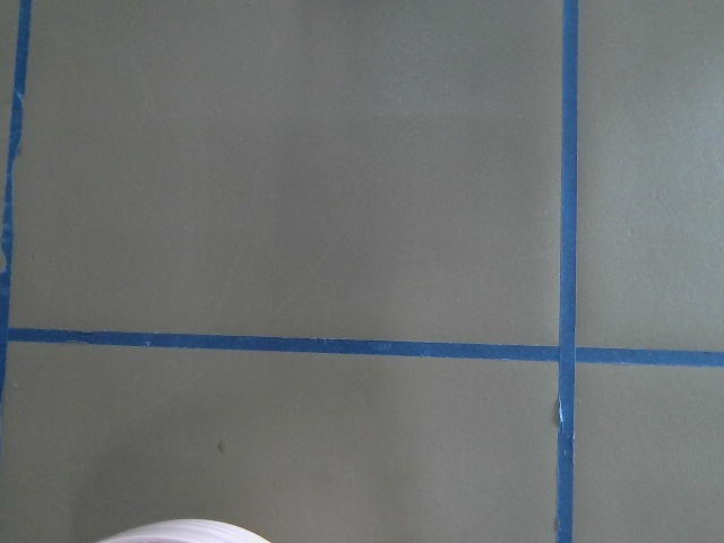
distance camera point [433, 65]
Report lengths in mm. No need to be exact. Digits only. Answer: 364
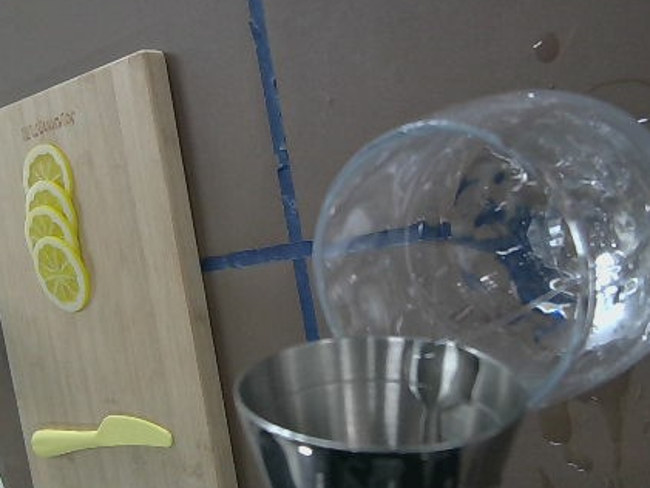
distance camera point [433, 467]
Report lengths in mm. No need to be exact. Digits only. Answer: 144
